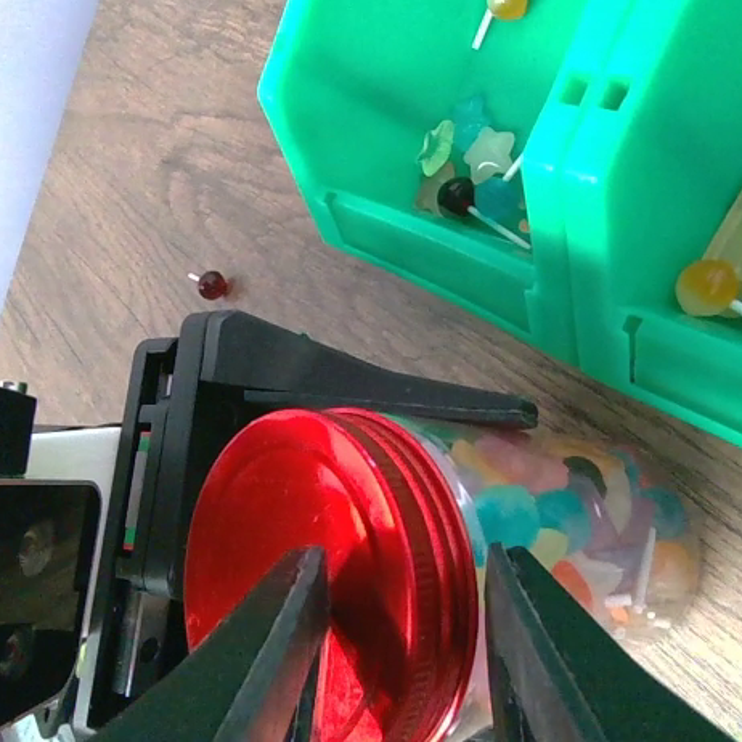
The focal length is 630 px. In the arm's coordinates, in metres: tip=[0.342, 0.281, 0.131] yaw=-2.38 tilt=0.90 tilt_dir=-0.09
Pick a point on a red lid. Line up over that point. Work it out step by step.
Red lid: pixel (342, 481)
Spot straight below the gripper: (405, 582)
Offset right in the picture ≈ -0.007 m
Offset up in the picture ≈ 0.015 m
Picture right, in the arm's axes = (cos(yaw), sin(yaw)) = (cos(-2.38), sin(-2.38)) = (-0.724, -0.690)
Picture up, in the arm's axes = (-sin(yaw), cos(yaw)) = (0.690, -0.724)
Move = offset right × picture right + offset up × picture up = -0.007 × (-0.724, -0.690) + 0.015 × (0.690, -0.724) = (0.015, -0.006) m
New position = tip + move = (0.342, 0.281) + (0.015, -0.006) = (0.357, 0.275) m
Length of the move = √(0.015² + (-0.006)²) = 0.016 m
Lined up before the move (within 0.02 m)? 0.016 < 0.02, so yes
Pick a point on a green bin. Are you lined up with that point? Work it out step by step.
Green bin: pixel (646, 87)
Spot straight below the gripper: (405, 582)
Offset right in the picture ≈ 0.031 m
Offset up in the picture ≈ 0.088 m
Picture right, in the arm's axes = (cos(yaw), sin(yaw)) = (cos(-2.38), sin(-2.38)) = (-0.724, -0.690)
Picture up, in the arm's axes = (-sin(yaw), cos(yaw)) = (0.690, -0.724)
Move = offset right × picture right + offset up × picture up = 0.031 × (-0.724, -0.690) + 0.088 × (0.690, -0.724) = (0.038, -0.085) m
New position = tip + move = (0.342, 0.281) + (0.038, -0.085) = (0.380, 0.196) m
Length of the move = √(0.038² + (-0.085)²) = 0.093 m
Lined up (within 0.02 m)? 0.093 ≥ 0.02, so no
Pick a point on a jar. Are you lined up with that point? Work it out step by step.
Jar: pixel (407, 500)
Spot straight below the gripper: (405, 582)
Offset right in the picture ≈ 0.003 m
Offset up in the picture ≈ 0.012 m
Picture right, in the arm's axes = (cos(yaw), sin(yaw)) = (cos(-2.38), sin(-2.38)) = (-0.724, -0.690)
Picture up, in the arm's axes = (-sin(yaw), cos(yaw)) = (0.690, -0.724)
Move = offset right × picture right + offset up × picture up = 0.003 × (-0.724, -0.690) + 0.012 × (0.690, -0.724) = (0.006, -0.011) m
New position = tip + move = (0.342, 0.281) + (0.006, -0.011) = (0.348, 0.270) m
Length of the move = √(0.006² + (-0.011)²) = 0.013 m
Lined up (within 0.02 m)? 0.013 < 0.02, so yes
